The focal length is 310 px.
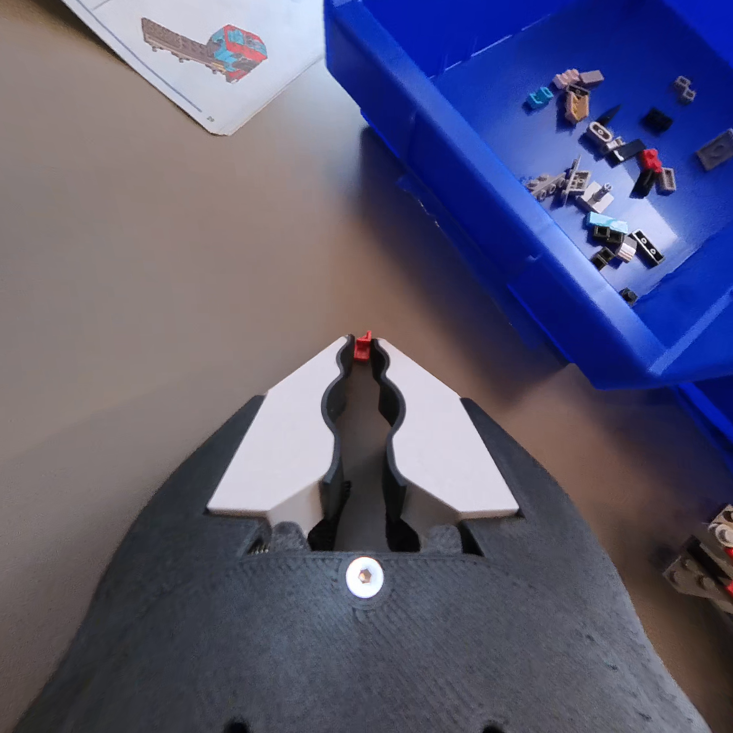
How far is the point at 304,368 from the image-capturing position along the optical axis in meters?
0.11

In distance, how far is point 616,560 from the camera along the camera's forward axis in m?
0.15

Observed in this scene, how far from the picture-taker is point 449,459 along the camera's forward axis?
0.08 m

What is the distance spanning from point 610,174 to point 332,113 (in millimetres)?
176

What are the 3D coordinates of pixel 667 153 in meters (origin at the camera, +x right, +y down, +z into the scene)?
(0.196, -0.139, 0.201)

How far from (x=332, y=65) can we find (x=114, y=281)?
148 mm

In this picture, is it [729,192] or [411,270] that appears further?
[729,192]

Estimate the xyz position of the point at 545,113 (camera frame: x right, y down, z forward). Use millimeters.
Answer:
(114, -161, 196)

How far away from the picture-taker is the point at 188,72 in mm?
176

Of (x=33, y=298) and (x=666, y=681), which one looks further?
(x=33, y=298)

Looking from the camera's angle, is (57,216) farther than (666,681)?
Yes

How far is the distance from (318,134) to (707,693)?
1.125 ft

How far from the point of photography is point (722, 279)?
0.14 metres

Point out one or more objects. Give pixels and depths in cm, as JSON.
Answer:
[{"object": "brown table", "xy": [159, 277], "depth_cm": 15.3}]

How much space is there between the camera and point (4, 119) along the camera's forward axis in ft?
0.52

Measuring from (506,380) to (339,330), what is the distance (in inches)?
3.61

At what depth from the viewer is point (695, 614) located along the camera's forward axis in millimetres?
149

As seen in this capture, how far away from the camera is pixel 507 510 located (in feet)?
0.21
